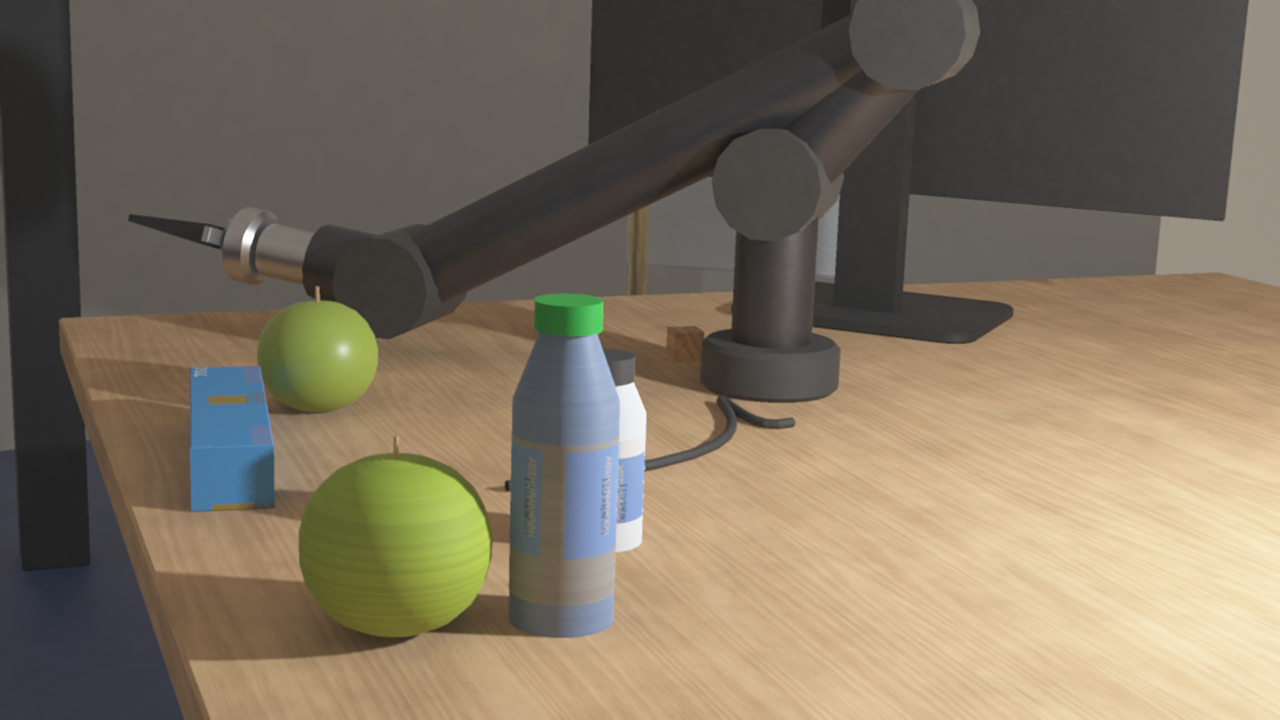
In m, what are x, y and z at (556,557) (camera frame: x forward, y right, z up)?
(0.746, -0.036, -0.086)

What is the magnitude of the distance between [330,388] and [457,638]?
37.8 cm

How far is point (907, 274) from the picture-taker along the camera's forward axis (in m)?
5.431

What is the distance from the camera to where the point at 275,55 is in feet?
13.458

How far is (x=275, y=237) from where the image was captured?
4.301ft

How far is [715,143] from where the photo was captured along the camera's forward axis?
118.2 centimetres

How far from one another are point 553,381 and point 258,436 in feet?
0.848

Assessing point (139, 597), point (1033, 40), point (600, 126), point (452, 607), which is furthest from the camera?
point (139, 597)

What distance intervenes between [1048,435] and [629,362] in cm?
38.8

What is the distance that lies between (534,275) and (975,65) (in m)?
3.254

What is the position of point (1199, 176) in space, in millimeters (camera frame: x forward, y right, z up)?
(1374, 449, 147)

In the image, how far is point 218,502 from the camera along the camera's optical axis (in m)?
0.912

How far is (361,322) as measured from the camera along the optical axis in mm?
1115

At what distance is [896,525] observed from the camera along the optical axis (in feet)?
3.048

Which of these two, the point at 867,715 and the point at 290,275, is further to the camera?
the point at 290,275

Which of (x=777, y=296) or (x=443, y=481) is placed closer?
(x=443, y=481)

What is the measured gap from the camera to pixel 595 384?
0.739 m
